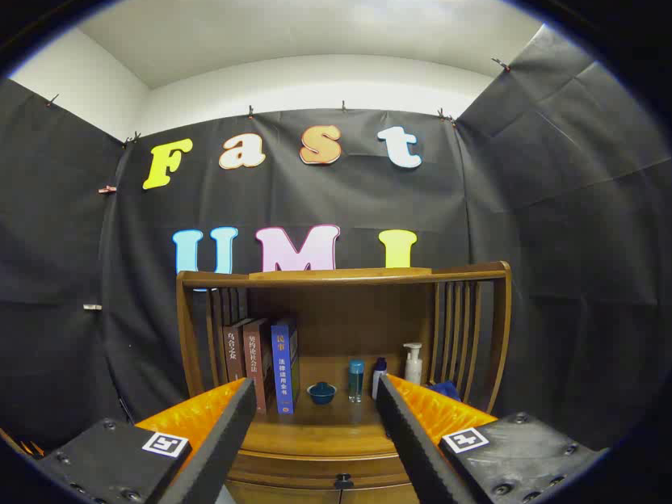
Give the 3D distance separating the white wall at (310, 82) and the surface at (339, 144). Measure in inches. No need to be exact. Number only.
Answer:
26
In this picture, how far from the camera is the white wall at (310, 82) (inches)? No need to be exact. Number only.
Answer:
51
Which is nearer to the camera, would you say: the surface at (293, 377) or the surface at (179, 318)?
Answer:
surface at (179, 318)
Is the surface at (339, 144) or the surface at (312, 461) the nearer one?
Answer:
surface at (312, 461)
